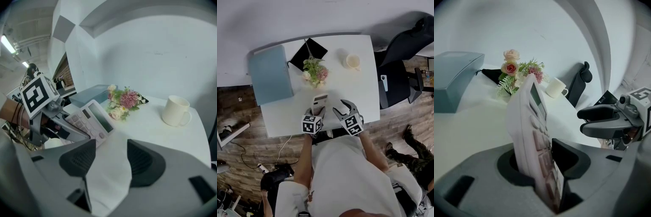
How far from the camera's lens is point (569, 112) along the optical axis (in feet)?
1.16

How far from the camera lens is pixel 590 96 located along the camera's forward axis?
4.816ft

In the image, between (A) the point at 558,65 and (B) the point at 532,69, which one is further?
(A) the point at 558,65

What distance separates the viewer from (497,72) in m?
0.23

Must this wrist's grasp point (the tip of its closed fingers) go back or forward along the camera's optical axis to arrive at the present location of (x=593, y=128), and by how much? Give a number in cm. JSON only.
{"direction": "back", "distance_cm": 2.2}

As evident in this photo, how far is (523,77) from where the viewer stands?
155mm

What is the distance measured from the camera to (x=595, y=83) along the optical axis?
3.417 ft

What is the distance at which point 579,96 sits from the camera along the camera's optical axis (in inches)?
31.78

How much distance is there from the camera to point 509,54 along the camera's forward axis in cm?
11.3

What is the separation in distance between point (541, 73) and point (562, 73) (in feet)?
1.69

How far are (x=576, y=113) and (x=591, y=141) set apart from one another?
7.62 inches

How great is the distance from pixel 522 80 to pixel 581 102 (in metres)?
1.60

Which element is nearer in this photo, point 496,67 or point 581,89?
point 496,67

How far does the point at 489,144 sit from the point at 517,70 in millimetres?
168

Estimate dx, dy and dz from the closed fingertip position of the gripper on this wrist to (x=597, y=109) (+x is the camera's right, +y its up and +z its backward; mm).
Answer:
(137, 49, -29)

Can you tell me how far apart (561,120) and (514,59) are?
0.25m

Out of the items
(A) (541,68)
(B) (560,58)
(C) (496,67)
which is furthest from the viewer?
(B) (560,58)

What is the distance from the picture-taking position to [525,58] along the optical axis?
36.5cm

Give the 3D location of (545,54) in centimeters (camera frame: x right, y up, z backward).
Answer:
(2.4, 40.4, -39.7)

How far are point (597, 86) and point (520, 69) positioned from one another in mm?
1739

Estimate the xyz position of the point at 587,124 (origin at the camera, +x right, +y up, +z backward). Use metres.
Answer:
(0.081, -0.029, -0.099)

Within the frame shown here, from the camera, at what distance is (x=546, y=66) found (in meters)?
0.47

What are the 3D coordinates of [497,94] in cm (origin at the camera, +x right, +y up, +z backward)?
(-11.8, 3.8, -14.7)

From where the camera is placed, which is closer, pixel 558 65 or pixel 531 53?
pixel 531 53

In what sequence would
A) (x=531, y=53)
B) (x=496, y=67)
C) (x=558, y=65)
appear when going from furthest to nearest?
1. (x=558, y=65)
2. (x=531, y=53)
3. (x=496, y=67)

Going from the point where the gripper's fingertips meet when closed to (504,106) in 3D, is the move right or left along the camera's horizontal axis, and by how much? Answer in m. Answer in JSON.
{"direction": "left", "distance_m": 0.105}

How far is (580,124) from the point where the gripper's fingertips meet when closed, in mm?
303
